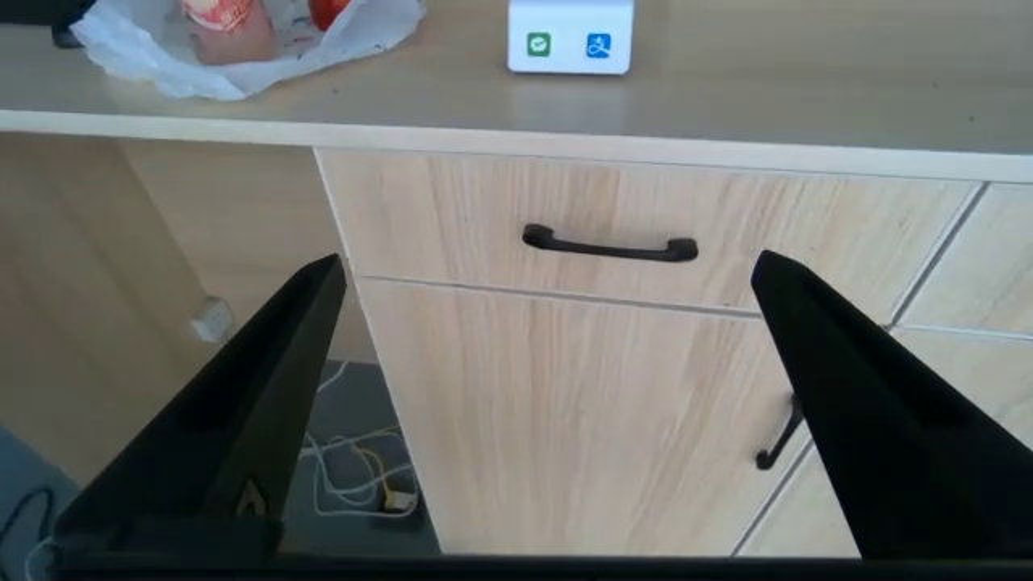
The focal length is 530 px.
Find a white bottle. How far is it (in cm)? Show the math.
Position in the image: (568, 33)
Edge pixels: (509, 37), (631, 37)
Apparent span = 631 - 509 = 122 px
True span ~ 9.3 cm
Depth = focal length * true span / apparent span = 530 * 9.3 / 122 = 40.4 cm
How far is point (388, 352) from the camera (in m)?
0.566
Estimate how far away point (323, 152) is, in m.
0.393
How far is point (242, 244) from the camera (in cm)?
120.0
